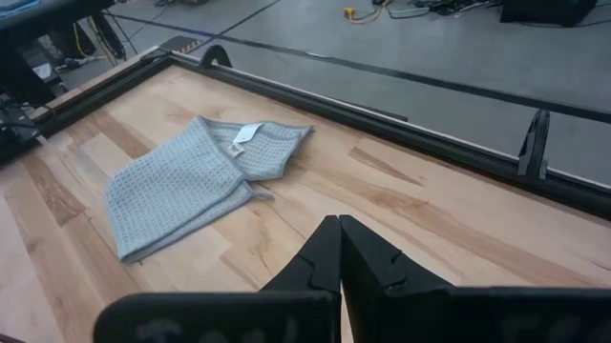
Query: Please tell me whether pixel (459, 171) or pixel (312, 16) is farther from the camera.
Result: pixel (312, 16)
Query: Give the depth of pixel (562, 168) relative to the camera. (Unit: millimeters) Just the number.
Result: 1314
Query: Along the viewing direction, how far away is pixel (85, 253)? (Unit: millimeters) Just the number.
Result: 381
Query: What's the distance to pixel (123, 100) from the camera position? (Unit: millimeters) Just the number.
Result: 657
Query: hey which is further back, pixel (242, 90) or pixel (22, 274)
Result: pixel (242, 90)
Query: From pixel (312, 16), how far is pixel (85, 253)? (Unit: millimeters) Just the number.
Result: 3230
